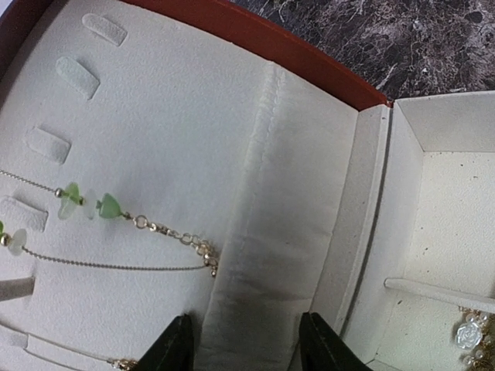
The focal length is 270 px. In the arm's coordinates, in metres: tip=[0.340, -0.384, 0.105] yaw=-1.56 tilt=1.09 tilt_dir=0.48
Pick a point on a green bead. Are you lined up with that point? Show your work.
Green bead: at (109, 210)
Spot straight below the gripper: (247, 326)
Error right in the picture ≈ -0.009 m
Error up in the picture ≈ 0.034 m
Picture right, in the arm's axes = (cos(yaw), sin(yaw)) = (cos(-1.56), sin(-1.56)) = (0.011, -1.000)
Picture up, in the arm's axes = (-sin(yaw), cos(yaw)) = (1.000, 0.011)
Move = error right × picture right + error up × picture up = -0.009 × (0.011, -1.000) + 0.034 × (1.000, 0.011) = (0.034, 0.009) m
Target = tip + move = (0.340, -0.384) + (0.034, 0.009) = (0.374, -0.375) m
Distance to move = √(0.034² + 0.009²) = 0.035 m
Lined up (within 0.02 m)? 0.035 ≥ 0.02, so no
